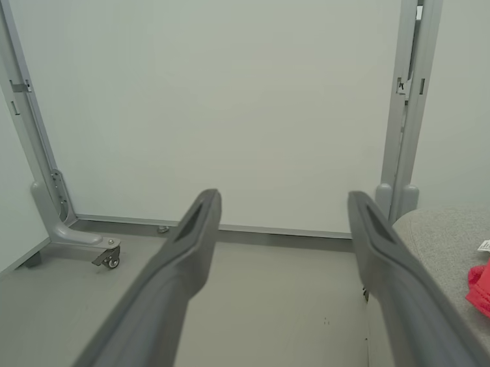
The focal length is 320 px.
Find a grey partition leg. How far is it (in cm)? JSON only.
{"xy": [66, 236], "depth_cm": 89.9}
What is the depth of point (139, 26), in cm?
76.6
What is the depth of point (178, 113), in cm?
84.0
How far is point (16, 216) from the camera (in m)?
0.805
